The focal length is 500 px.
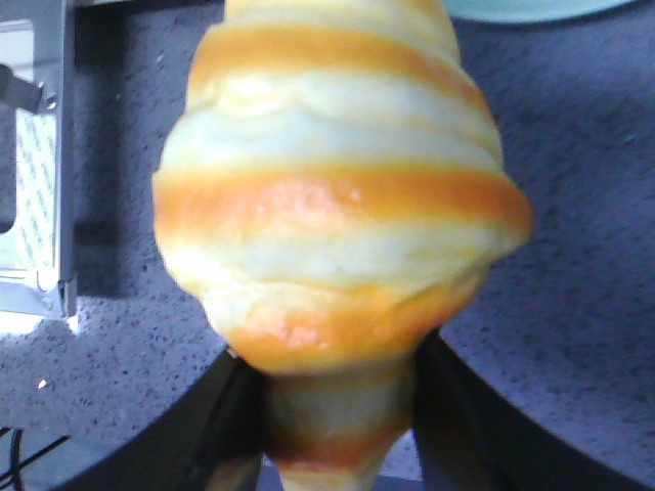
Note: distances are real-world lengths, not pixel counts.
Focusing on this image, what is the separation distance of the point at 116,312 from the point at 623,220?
0.24m

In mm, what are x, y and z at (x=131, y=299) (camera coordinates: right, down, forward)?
(-102, 35, 268)

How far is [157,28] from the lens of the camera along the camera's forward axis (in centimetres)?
27.0

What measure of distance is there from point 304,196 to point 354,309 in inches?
0.76

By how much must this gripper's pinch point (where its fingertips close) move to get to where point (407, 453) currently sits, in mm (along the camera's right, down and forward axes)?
(34, 65, 106)

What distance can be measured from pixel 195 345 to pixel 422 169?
204mm

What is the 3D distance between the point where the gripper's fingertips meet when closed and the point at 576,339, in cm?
13.0

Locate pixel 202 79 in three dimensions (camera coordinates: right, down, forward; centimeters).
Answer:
(-2.2, -2.8, 9.1)

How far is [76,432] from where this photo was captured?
0.28 m

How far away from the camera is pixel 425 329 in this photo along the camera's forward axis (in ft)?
0.29

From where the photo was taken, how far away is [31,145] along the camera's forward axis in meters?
0.24

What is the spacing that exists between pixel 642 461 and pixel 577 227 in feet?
0.30

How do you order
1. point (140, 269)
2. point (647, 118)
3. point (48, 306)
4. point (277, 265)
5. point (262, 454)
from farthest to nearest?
1. point (140, 269)
2. point (48, 306)
3. point (647, 118)
4. point (262, 454)
5. point (277, 265)

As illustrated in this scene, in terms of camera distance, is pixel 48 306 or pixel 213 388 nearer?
pixel 213 388

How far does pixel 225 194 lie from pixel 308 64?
0.03 metres

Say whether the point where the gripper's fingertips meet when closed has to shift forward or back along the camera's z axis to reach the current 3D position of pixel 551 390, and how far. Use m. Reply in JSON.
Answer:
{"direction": "forward", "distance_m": 0.088}

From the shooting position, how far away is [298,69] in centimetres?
8.2

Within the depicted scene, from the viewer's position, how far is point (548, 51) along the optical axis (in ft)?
0.69

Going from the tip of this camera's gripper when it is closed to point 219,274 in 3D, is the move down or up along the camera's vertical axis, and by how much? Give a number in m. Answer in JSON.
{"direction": "up", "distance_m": 0.025}

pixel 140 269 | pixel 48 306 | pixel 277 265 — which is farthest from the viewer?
pixel 140 269

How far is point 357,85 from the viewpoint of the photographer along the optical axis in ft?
0.27

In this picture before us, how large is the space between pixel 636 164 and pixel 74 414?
298 millimetres

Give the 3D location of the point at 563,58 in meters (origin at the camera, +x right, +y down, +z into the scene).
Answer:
(0.099, -0.072, 0.210)

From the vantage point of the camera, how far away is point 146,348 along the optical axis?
0.26 metres

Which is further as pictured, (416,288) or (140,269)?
(140,269)

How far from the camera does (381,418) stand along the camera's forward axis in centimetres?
9.2

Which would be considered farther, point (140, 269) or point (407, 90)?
point (140, 269)
